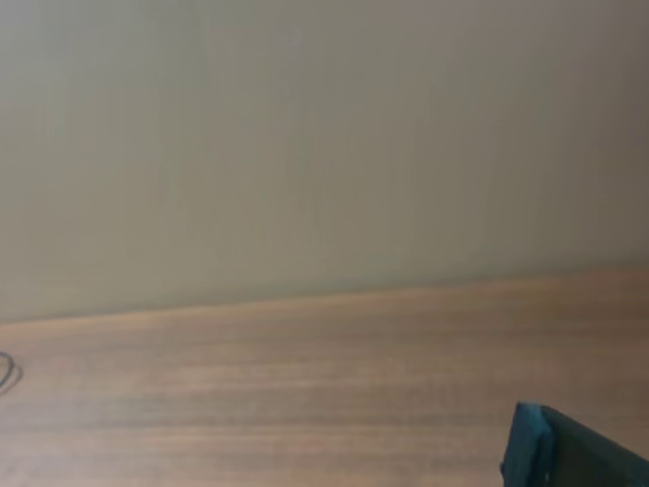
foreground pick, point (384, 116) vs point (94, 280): point (384, 116)
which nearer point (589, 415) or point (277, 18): point (589, 415)
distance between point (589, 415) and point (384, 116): 344mm
